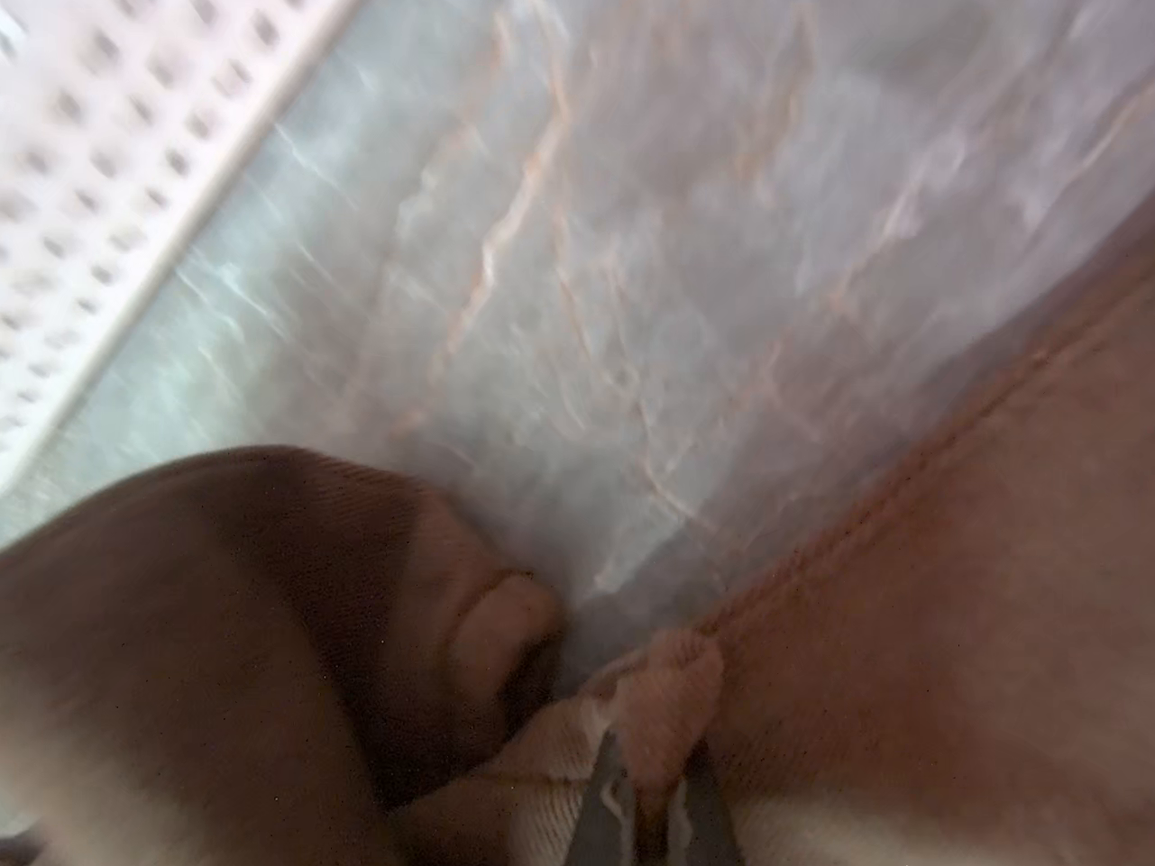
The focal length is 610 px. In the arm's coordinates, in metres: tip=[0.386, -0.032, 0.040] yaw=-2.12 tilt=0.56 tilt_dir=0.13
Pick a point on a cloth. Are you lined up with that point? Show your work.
Cloth: at (1109, 791)
Where the gripper would land: (678, 693)
Error right in the picture ≈ 0.068 m
Error up in the picture ≈ -0.002 m
Picture right, in the arm's axes = (cos(yaw), sin(yaw)) = (cos(-2.12), sin(-2.12)) = (-0.522, -0.853)
Picture up, in the arm's axes = (-sin(yaw), cos(yaw)) = (0.853, -0.522)
Move = error right * picture right + error up * picture up = 0.068 * (-0.522, -0.853) + (-0.002) * (0.853, -0.522) = (-0.037, -0.057) m
New position = tip + move = (0.386, -0.032) + (-0.037, -0.057) = (0.349, -0.089) m
Length of the move = sqrt((-0.037)^2 + (-0.057)^2) = 0.068 m
Lined up (within 0.02 m)? 0.068 >= 0.02, so no
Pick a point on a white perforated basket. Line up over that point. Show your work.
White perforated basket: at (45, 56)
Where the gripper would land: (678, 693)
Error right in the picture ≈ -0.076 m
Error up in the picture ≈ 0.100 m
Picture right, in the arm's axes = (cos(yaw), sin(yaw)) = (cos(-2.12), sin(-2.12)) = (-0.522, -0.853)
Picture up, in the arm's axes = (-sin(yaw), cos(yaw)) = (0.853, -0.522)
Move = error right * picture right + error up * picture up = -0.076 * (-0.522, -0.853) + 0.100 * (0.853, -0.522) = (0.125, 0.013) m
New position = tip + move = (0.386, -0.032) + (0.125, 0.013) = (0.511, -0.019) m
Length of the move = sqrt(0.125^2 + 0.013^2) = 0.126 m
Lined up before the move (within 0.02 m)? 0.126 >= 0.02, so no
